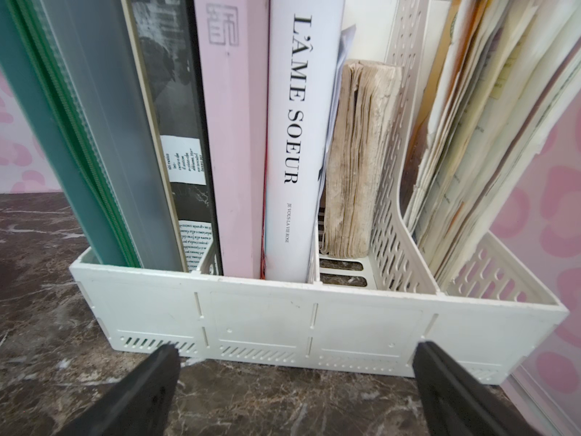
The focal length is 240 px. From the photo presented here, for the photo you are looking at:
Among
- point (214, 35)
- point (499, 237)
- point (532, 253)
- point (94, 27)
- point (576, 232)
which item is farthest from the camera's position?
point (499, 237)

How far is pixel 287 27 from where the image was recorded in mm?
143

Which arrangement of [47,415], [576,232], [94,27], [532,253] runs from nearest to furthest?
[94,27] < [47,415] < [576,232] < [532,253]

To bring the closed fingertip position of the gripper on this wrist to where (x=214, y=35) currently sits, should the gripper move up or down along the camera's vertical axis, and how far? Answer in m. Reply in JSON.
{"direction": "up", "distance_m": 0.121}

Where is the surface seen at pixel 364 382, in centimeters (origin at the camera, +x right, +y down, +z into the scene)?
(6.0, 12.6, 19.8)

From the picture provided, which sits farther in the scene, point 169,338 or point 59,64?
point 169,338

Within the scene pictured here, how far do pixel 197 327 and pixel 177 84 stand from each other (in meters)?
0.160

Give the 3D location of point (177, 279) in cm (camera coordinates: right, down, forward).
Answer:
(-7.4, 3.8, 15.9)

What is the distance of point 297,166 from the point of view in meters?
0.187

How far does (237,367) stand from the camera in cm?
20.2

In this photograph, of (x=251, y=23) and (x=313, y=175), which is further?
(x=313, y=175)

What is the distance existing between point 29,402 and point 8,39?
216mm

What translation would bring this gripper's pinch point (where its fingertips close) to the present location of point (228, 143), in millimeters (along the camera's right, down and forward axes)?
(-33, -86, 29)

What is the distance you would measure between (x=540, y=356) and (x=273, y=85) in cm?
35.6

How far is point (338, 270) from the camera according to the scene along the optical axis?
293 mm

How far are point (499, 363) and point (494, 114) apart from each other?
0.567ft

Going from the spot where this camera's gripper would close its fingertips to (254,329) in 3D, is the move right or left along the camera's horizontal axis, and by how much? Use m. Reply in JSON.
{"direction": "left", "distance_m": 0.028}

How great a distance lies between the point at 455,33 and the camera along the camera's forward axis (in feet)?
0.513

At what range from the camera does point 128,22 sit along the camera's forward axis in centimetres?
14.3

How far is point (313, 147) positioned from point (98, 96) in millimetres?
130

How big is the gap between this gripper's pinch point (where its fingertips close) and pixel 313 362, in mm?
120

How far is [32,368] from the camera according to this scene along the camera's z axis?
0.631ft

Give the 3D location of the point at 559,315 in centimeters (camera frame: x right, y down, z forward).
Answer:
(17.6, 6.0, 15.8)

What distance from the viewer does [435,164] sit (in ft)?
0.645

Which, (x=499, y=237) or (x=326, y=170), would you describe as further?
(x=499, y=237)

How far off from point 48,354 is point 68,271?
0.325 feet

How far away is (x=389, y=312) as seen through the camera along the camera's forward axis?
0.163 m
